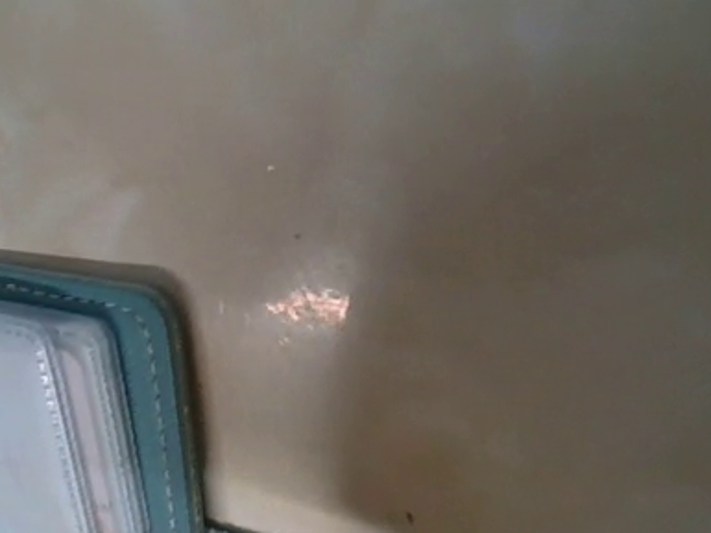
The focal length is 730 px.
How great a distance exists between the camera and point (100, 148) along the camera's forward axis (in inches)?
3.67

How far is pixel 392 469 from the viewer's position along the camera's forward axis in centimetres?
9.3

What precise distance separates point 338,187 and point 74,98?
0.123 ft

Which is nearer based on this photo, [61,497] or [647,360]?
[647,360]

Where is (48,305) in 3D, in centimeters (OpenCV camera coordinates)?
(-4.5, 0.5, 10.1)

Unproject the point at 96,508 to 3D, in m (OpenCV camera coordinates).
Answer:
(-0.040, 0.038, 0.107)

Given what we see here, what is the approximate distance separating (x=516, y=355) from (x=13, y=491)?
8.5 centimetres

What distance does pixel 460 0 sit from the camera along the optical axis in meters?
0.071

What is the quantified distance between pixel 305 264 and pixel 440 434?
2.6 centimetres

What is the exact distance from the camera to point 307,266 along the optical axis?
88mm

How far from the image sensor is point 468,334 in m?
0.083

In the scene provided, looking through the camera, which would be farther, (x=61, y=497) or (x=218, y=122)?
(x=61, y=497)

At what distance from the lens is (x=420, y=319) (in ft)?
0.276

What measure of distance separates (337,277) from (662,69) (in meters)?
0.039

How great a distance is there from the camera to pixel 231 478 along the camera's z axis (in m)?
0.106

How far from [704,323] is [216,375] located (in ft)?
0.195

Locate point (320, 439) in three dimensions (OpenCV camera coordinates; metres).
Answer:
(-0.005, 0.023, 0.096)

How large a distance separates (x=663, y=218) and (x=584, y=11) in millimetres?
20

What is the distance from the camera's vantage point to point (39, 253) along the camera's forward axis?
0.104 meters

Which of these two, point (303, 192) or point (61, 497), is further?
point (61, 497)

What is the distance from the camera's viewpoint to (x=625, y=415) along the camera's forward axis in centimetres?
7.9
